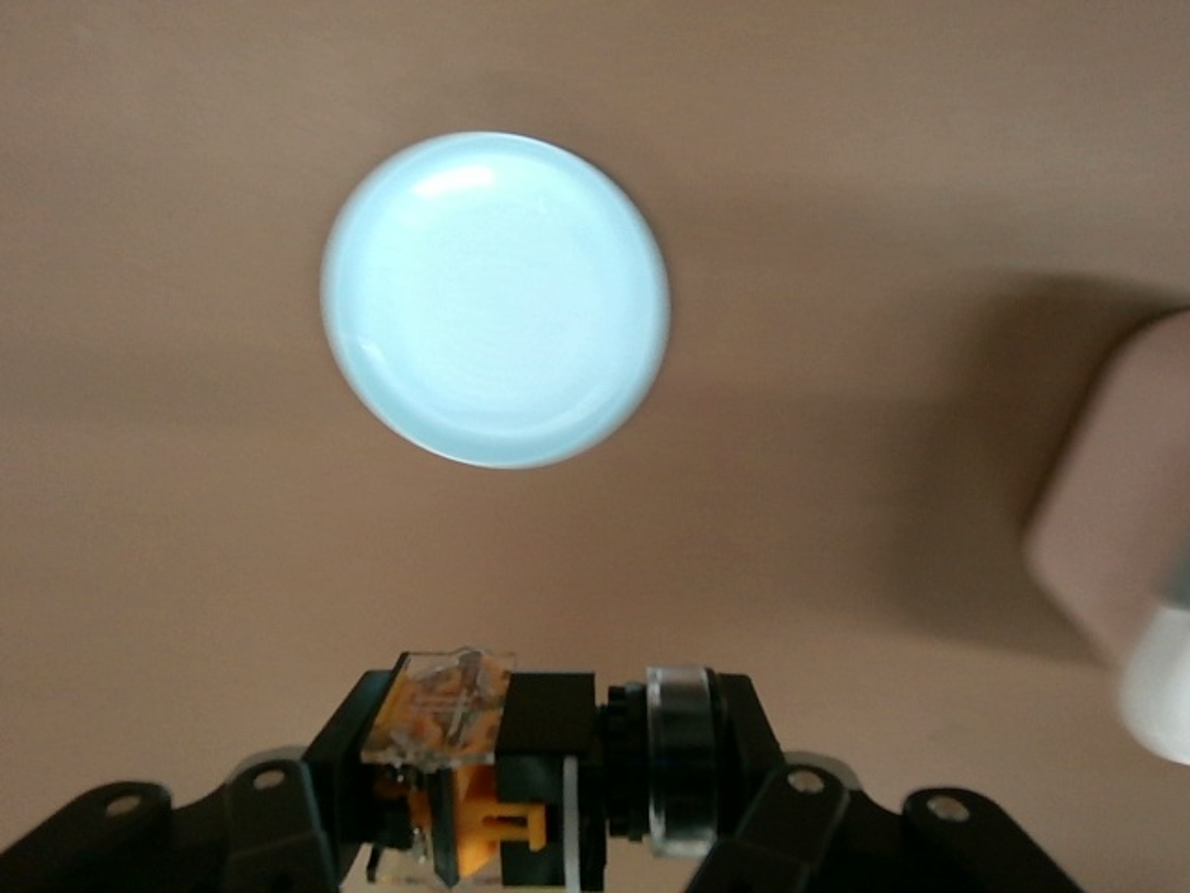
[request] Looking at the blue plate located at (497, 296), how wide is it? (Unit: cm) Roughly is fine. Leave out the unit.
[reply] 19
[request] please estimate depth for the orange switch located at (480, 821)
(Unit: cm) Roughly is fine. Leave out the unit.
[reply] 12
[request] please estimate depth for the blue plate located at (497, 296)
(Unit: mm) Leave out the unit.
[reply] 411
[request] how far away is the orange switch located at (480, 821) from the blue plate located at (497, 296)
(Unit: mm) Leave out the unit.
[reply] 330
